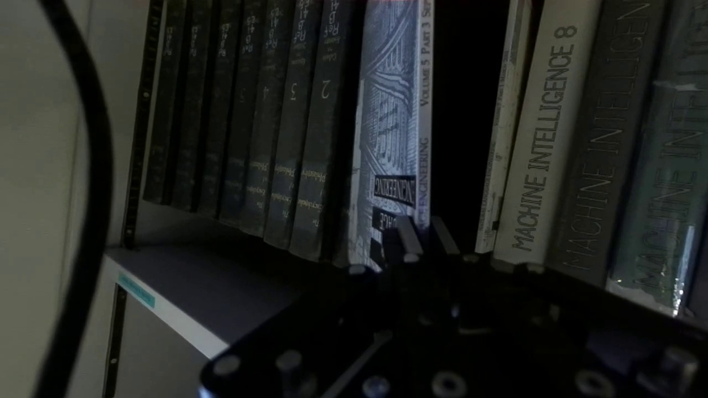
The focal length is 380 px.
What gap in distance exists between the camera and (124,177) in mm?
526

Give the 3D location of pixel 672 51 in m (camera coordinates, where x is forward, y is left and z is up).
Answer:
(0.243, -0.208, 0.094)

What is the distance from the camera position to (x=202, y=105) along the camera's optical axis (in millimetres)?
486

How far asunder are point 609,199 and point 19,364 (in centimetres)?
68.3

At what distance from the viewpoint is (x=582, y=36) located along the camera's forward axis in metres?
0.28

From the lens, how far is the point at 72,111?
0.48 m

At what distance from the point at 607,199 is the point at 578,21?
13.6 cm

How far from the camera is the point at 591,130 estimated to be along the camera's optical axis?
272mm

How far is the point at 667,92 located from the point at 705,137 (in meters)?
0.04

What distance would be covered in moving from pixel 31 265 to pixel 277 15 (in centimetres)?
43.7

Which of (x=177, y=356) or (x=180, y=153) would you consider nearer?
(x=180, y=153)

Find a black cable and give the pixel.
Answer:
[97,166]

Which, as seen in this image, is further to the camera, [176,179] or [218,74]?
[176,179]

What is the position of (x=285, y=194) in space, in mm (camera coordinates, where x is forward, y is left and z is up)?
(374, 62, 4)

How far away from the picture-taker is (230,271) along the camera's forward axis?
49.8cm

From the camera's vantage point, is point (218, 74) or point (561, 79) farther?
point (218, 74)

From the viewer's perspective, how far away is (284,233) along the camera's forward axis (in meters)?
0.37

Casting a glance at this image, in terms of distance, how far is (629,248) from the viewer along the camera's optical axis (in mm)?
254
